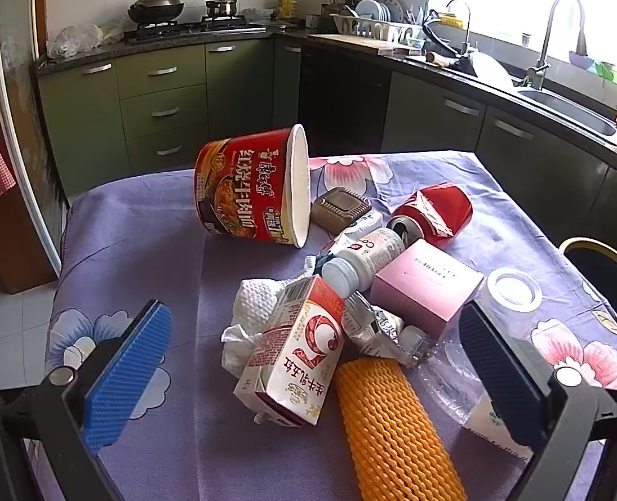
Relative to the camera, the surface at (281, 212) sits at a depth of 32.8 centimeters.
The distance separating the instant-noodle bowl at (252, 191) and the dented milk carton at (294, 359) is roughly 16.7 centimeters.
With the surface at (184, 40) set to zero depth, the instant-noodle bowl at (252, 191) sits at -106.8 centimeters.
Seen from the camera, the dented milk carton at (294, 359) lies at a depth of 23.4 centimeters.
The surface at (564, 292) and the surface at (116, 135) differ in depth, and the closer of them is the surface at (564, 292).
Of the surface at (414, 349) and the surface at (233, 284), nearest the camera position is the surface at (414, 349).
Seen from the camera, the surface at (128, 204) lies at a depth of 41.2 centimeters.
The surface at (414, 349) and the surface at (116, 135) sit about 173.5 centimeters from each other.
